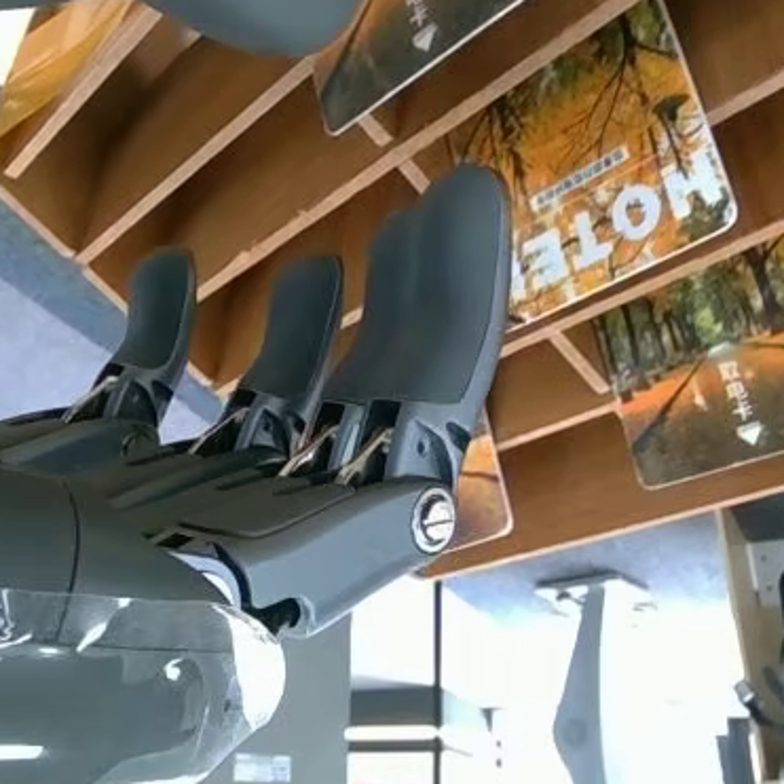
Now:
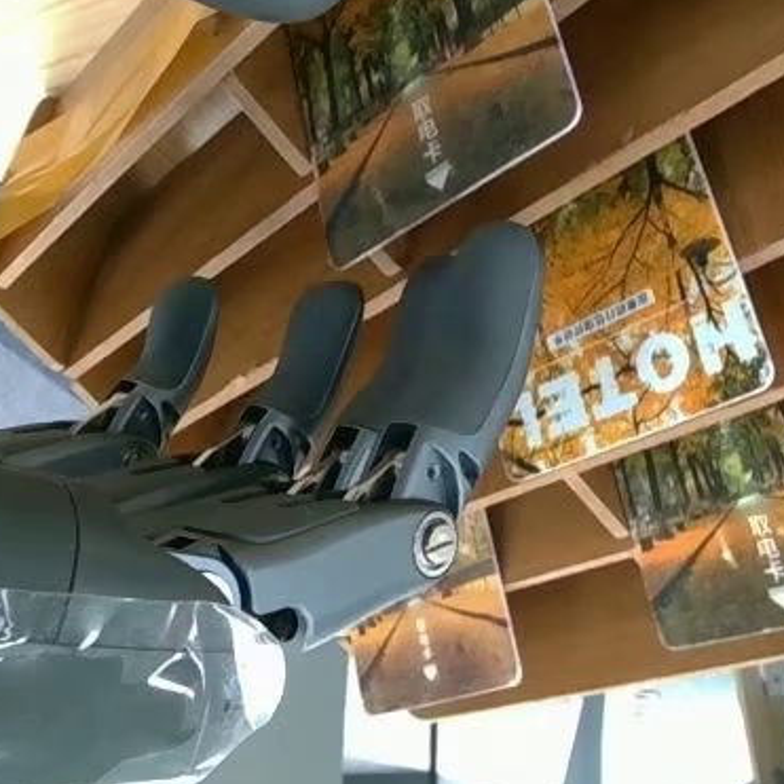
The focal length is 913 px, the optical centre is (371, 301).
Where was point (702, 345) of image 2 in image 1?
[672, 193]
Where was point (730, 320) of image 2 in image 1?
[697, 168]
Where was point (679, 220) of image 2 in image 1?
[651, 80]
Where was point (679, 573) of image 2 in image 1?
[656, 420]
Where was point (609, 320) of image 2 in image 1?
[587, 178]
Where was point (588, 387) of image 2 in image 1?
[568, 241]
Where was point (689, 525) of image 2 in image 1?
[665, 375]
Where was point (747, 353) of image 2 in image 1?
[712, 197]
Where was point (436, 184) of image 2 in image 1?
[422, 46]
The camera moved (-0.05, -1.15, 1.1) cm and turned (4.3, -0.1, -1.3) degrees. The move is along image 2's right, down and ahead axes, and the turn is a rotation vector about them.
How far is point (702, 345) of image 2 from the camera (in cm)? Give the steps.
Same point in image 1: (672, 193)
Lens distortion: small
With the camera's turn undone = (672, 193) rotated by (-4.3, 0.1, 1.3) degrees = (674, 269)
Disparity in y = 269 − 345 = -76 px
Pixels from centre = 269 − 301 = -32 px
Depth = (focal length × move down − pixels from centre × move ahead) ÷ disparity = (913 × (-1.15) − (-32) × 1.1) ÷ (-76) = (-1049.95 − (-35.2)) ÷ (-76) = -1014.75 ÷ (-76) = 13.4 cm
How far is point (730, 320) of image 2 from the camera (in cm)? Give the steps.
Same point in image 1: (697, 168)
Lens distortion: small
With the camera's turn undone = (697, 168) rotated by (-4.3, 0.1, 1.3) degrees = (698, 245)
Disparity in y = 245 − 320 = -75 px
Pixels from centre = 245 − 301 = -56 px
Depth = (focal length × move down − pixels from centre × move ahead) ÷ disparity = (913 × (-1.15) − (-56) × 1.1) ÷ (-75) = (-1049.95 − (-61.6)) ÷ (-75) = -988.35 ÷ (-75) = 13.2 cm
